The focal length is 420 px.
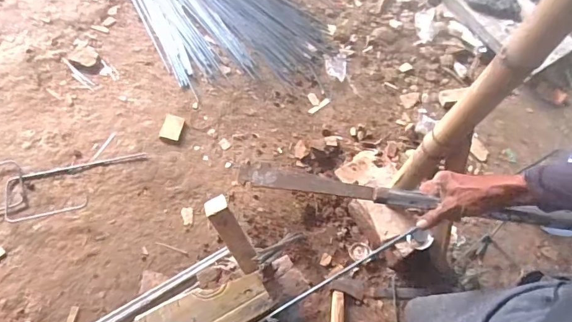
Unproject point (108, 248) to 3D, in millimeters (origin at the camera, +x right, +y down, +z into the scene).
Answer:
(-585, 288, 1366)

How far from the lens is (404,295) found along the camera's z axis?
4.640 ft

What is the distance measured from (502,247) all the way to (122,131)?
1457 mm

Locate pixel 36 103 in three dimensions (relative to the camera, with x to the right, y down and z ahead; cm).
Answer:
(-92.0, -21.3, 154.3)

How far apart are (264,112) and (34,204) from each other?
2.870ft

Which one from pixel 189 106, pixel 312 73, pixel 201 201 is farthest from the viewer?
pixel 312 73

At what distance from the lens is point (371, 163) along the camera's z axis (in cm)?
153.9

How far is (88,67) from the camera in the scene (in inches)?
65.22

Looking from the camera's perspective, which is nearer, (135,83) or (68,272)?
(68,272)

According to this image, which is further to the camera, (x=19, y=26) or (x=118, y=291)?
(x=19, y=26)

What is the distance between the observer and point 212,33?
182.1cm

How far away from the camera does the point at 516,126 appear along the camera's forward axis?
1876 millimetres

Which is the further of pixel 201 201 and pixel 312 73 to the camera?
pixel 312 73

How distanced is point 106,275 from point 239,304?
91.2 centimetres

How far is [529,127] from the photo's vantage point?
74.57 inches

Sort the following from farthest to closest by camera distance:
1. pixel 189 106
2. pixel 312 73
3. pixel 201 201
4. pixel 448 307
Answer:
pixel 312 73 > pixel 189 106 > pixel 201 201 > pixel 448 307

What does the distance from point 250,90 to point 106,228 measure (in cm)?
75.9

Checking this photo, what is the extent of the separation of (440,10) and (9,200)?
6.528 ft

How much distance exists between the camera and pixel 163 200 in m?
1.440

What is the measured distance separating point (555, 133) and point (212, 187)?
1.542m

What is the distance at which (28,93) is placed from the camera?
155.4 centimetres

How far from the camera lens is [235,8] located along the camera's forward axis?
1.906 m

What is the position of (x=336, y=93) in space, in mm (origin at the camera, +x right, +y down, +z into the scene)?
(213, -285, 1775)
